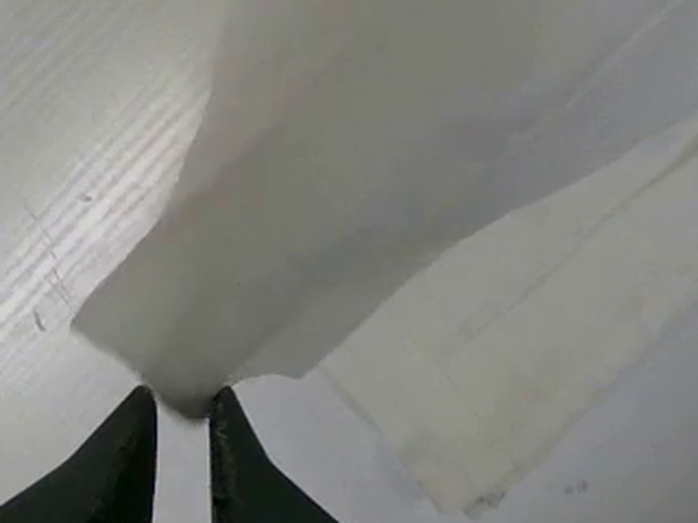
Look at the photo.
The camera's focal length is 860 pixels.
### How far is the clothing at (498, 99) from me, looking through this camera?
29.4cm

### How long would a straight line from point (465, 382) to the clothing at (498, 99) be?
10.1cm

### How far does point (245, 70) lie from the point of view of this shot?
29.2cm

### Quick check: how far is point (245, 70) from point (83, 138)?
6.0cm

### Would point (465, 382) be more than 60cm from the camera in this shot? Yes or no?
no

